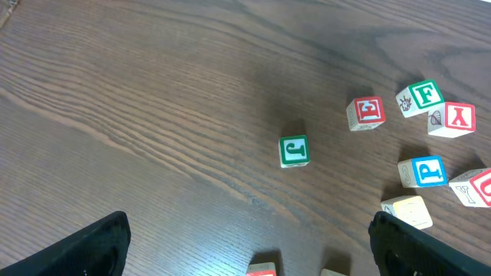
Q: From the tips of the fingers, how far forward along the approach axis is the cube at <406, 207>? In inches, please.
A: 4.8 in
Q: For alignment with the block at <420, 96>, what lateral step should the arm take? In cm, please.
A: right by 19.0 cm
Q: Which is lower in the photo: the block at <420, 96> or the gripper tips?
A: the gripper tips
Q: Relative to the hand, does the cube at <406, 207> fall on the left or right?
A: right
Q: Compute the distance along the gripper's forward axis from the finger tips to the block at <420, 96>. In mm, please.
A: 195 mm
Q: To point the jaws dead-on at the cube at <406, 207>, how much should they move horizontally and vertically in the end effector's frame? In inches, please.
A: right by 6.3 in; down by 3.9 in
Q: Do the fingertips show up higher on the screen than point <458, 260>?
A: yes
